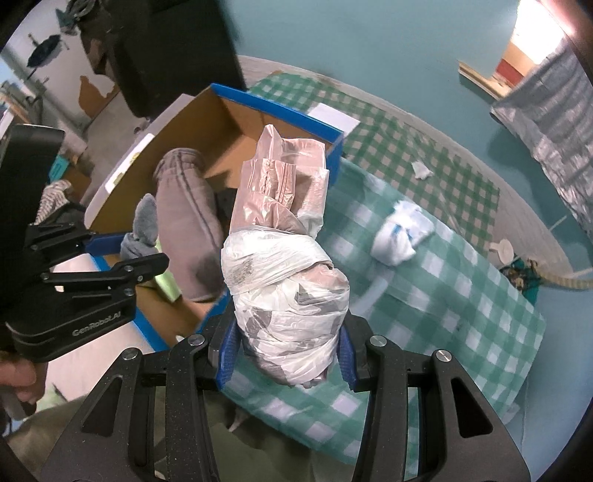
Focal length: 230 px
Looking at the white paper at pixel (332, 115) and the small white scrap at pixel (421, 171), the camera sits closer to the small white scrap.
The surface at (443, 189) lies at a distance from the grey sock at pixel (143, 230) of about 85.6 centimetres.
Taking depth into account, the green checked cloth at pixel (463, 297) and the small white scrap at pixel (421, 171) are 55.7 centimetres apart.
